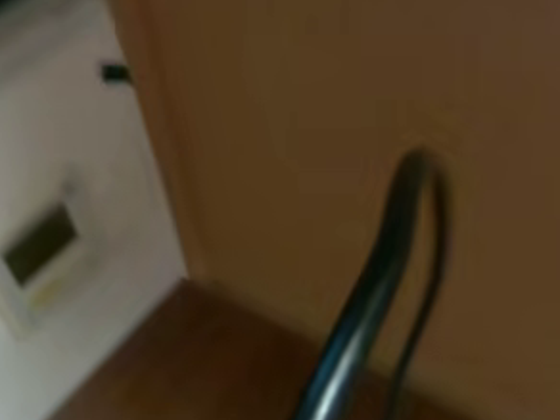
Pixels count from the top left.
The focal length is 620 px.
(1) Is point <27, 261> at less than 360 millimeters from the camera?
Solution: no
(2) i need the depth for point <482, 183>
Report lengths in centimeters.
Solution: 46.0
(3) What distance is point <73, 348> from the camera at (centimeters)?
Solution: 65.3
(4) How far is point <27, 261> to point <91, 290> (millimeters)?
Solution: 104
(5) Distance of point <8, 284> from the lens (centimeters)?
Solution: 54.4
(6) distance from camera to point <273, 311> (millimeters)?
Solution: 734
